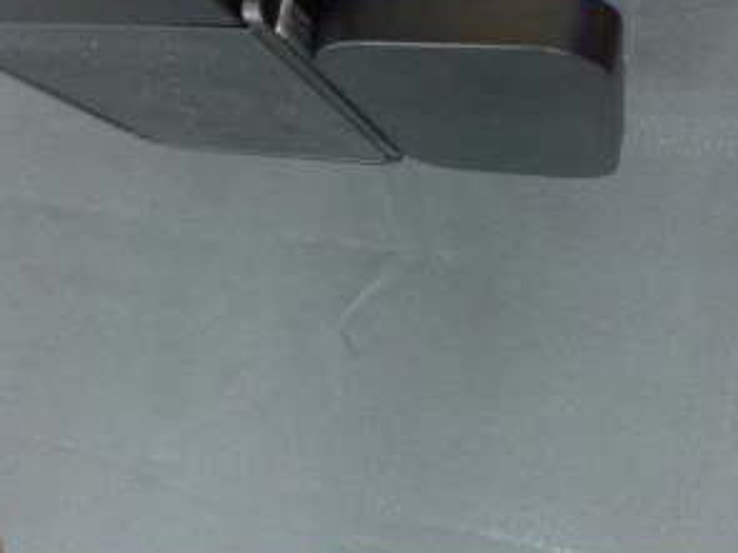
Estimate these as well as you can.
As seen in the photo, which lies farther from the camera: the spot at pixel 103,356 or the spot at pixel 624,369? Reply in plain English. The farther one is the spot at pixel 103,356.
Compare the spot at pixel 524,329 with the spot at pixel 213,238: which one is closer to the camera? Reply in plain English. Should be the spot at pixel 524,329.
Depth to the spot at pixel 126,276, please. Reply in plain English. 452 mm from the camera.
